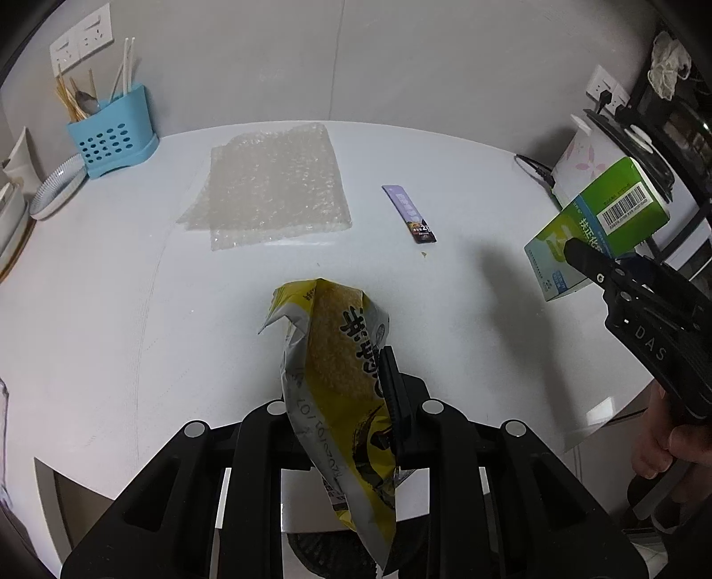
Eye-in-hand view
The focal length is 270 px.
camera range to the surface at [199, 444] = 57mm.
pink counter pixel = Not in this picture.
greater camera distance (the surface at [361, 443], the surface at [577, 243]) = The surface at [577, 243].
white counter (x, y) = [133, 290]
